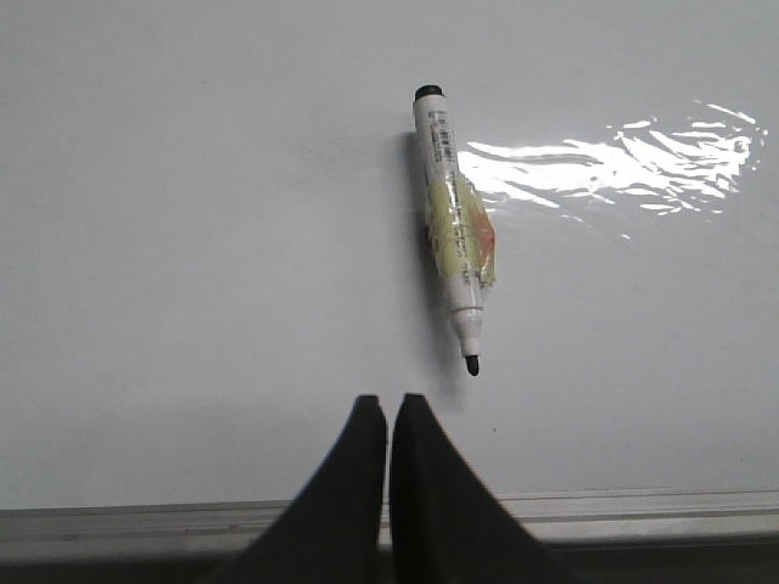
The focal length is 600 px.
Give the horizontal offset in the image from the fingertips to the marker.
0.030 m right

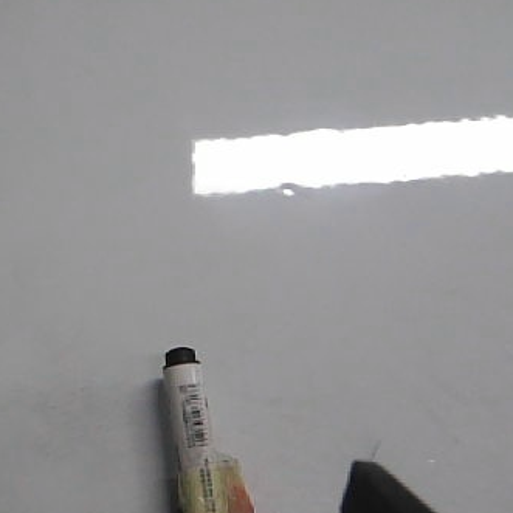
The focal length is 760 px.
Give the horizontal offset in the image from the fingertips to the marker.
0.026 m right

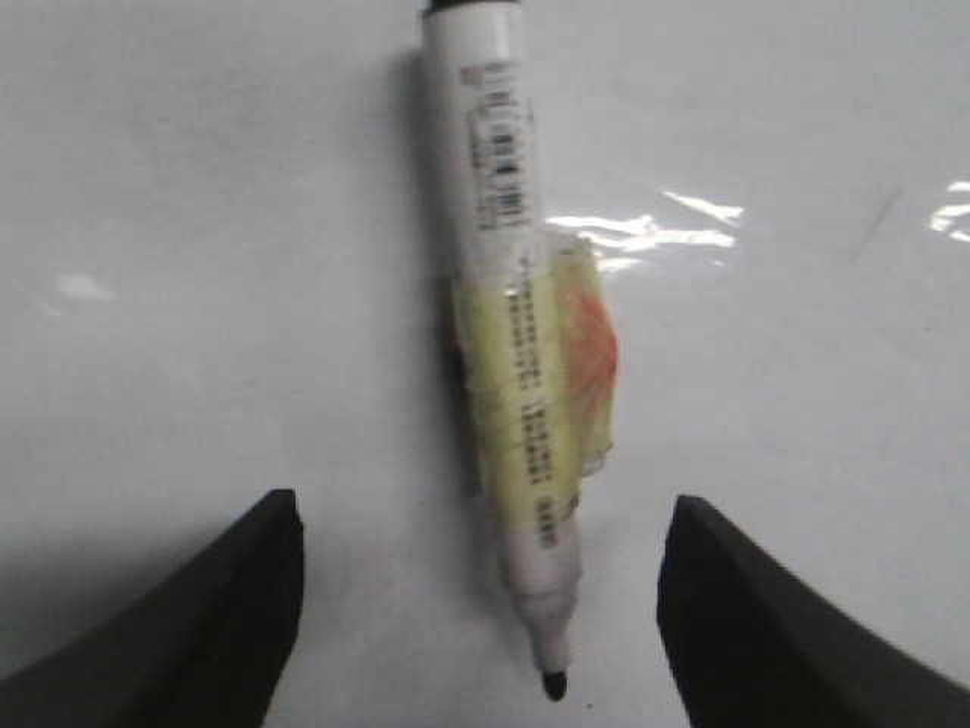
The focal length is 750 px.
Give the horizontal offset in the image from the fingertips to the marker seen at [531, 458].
0.008 m right

